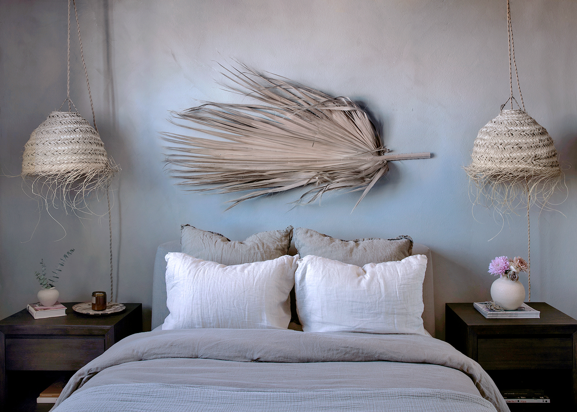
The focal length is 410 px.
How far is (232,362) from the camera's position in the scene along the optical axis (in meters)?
1.54

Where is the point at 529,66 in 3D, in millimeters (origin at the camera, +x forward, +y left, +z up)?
(2373, -1384, 805)

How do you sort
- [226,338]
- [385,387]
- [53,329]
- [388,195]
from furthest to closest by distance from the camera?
[388,195] > [53,329] > [226,338] > [385,387]

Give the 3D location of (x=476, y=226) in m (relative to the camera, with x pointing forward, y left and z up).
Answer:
(2.42, -1.10, -0.12)

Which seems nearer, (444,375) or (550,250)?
(444,375)

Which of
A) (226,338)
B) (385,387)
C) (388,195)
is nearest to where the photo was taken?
(385,387)

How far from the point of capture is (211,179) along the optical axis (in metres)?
2.46

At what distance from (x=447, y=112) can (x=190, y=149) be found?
60.1 inches

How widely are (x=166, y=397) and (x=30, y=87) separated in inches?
85.1

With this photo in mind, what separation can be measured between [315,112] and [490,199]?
1145mm

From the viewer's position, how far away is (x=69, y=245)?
2.54m

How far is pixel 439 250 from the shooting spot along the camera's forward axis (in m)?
2.44

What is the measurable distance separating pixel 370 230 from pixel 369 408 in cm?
133

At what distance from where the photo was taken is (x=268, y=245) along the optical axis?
214cm

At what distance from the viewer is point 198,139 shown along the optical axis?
2475 mm

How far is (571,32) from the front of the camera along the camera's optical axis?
237cm

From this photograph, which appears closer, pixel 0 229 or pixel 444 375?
pixel 444 375

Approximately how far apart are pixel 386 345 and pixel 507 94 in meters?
1.68

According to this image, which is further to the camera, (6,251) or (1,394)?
(6,251)

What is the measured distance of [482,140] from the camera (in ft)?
7.02

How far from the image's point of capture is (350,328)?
6.05ft

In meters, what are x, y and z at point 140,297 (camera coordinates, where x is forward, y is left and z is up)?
(2.53, 0.91, -0.56)

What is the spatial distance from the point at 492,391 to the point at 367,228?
3.65 ft
